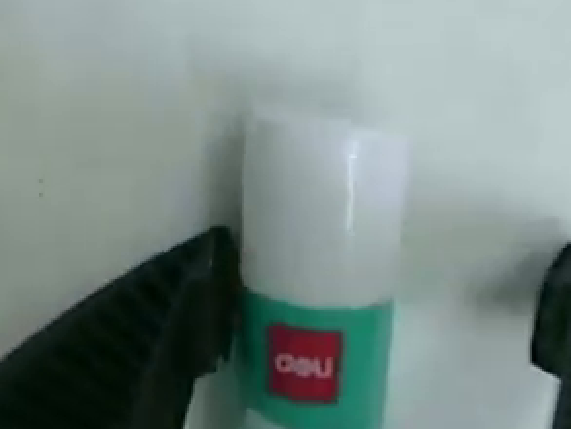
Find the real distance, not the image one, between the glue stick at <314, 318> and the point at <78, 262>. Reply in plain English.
From the glue stick at <314, 318> to the point at <78, 262> it is 1.3 in.
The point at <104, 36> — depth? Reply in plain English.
The image puts the point at <104, 36> at a depth of 4.3 in.
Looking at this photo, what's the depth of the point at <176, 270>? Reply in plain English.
From where the picture was taken, the point at <176, 270> is about 4.4 in away.
